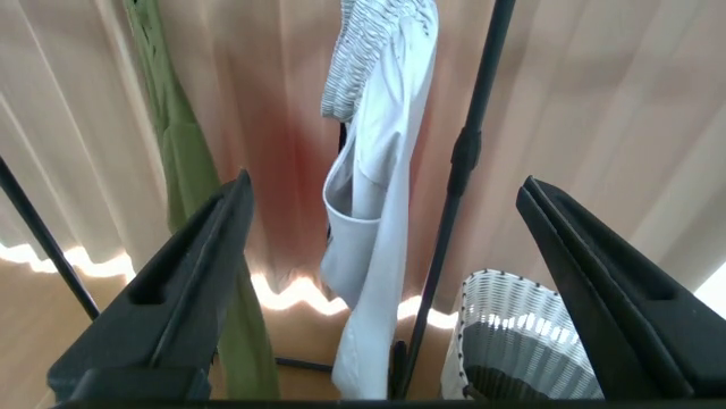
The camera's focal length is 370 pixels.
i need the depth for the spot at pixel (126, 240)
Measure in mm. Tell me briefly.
The depth of the spot at pixel (126, 240) is 1108 mm.
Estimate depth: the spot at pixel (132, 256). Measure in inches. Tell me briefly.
The spot at pixel (132, 256) is at a depth of 45.4 in.
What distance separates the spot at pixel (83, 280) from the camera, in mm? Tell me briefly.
In this image, the depth of the spot at pixel (83, 280) is roughly 1131 mm.
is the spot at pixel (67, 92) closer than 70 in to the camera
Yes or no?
Yes
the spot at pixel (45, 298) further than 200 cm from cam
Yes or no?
No
